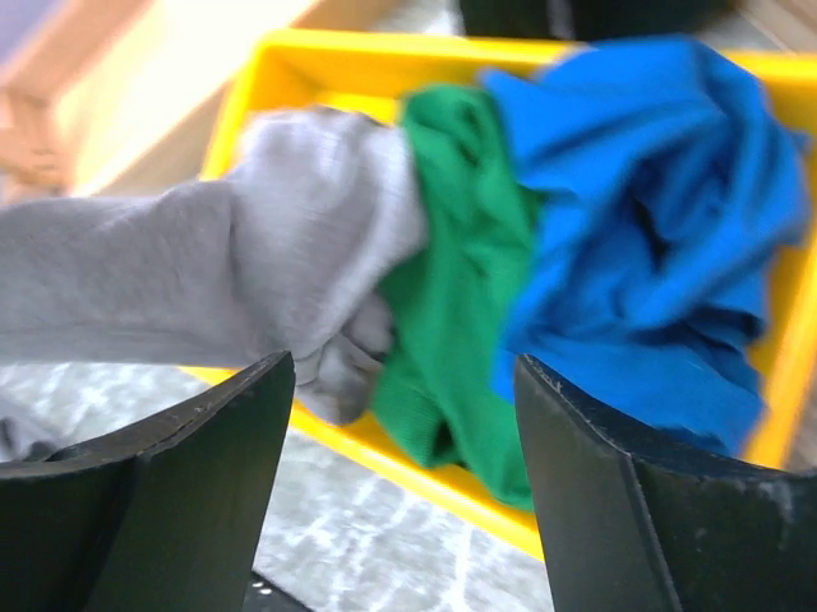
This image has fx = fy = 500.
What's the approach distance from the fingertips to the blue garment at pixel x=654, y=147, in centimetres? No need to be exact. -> Around 9cm forward.
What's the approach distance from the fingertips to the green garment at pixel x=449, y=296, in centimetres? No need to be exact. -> Around 8cm forward.
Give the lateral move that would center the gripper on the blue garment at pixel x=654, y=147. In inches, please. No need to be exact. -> Approximately 4in to the right.
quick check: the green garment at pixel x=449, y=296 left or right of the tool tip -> The answer is right.
